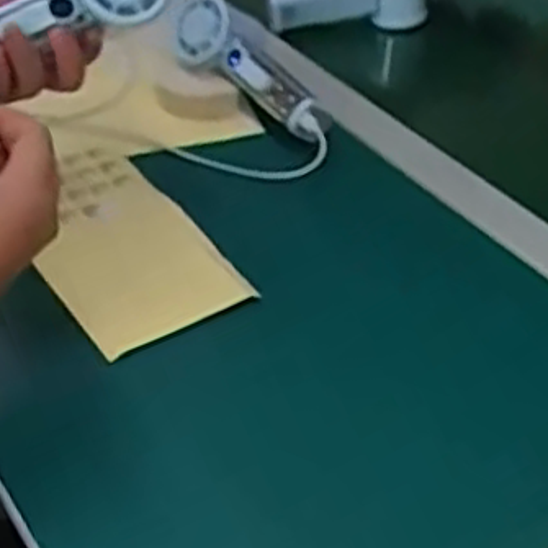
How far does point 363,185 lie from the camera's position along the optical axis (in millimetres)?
705

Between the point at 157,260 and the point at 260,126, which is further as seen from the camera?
the point at 260,126

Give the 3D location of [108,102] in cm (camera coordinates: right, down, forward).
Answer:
(-13.2, -14.0, 83.1)

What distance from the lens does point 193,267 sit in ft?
2.185

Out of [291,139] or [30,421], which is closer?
[30,421]

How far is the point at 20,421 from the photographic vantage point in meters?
0.646

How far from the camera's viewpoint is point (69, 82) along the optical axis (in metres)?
0.679

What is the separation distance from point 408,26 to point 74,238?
42.9cm

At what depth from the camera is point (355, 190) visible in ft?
2.320

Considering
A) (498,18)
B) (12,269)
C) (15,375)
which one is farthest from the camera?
(498,18)

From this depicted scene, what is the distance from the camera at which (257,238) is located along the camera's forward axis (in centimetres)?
72.4

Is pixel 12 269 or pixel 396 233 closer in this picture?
pixel 12 269

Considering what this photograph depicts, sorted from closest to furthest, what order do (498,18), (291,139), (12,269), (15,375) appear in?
(12,269), (15,375), (291,139), (498,18)

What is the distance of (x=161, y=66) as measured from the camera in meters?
0.831

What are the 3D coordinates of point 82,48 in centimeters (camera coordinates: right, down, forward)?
(-12.1, -14.5, 65.8)

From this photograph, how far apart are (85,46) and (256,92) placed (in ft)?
0.526

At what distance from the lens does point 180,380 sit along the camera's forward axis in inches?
26.64

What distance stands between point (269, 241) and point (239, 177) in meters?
0.065

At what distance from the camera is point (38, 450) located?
65.6cm

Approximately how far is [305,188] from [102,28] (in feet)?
0.587

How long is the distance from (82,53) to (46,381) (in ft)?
0.697

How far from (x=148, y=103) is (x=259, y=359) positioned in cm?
25.8

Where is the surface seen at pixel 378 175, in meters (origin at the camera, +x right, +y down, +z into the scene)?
(0.074, -0.069, 0.698)
